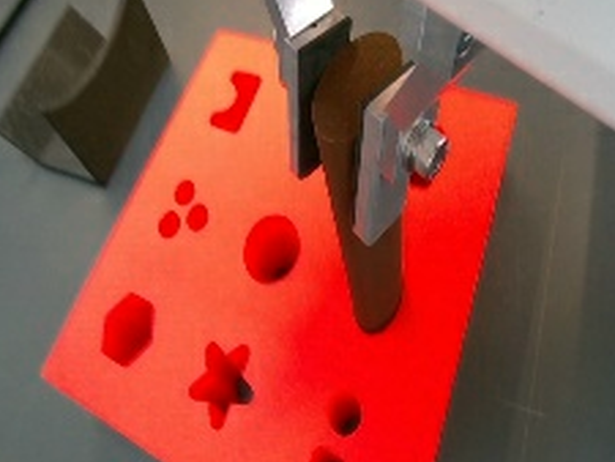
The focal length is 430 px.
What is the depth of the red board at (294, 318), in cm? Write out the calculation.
True size ≈ 23.0 cm
Endpoints: (93, 270), (457, 358)
Size in pixels = √((457 - 93)² + (358 - 270)²) = 374 px
Depth = focal length × true size / size in pixels = 430 × 23.0 / 374 = 26.4 cm
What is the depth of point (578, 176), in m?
0.295
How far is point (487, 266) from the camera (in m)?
0.285
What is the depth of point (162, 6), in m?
0.450
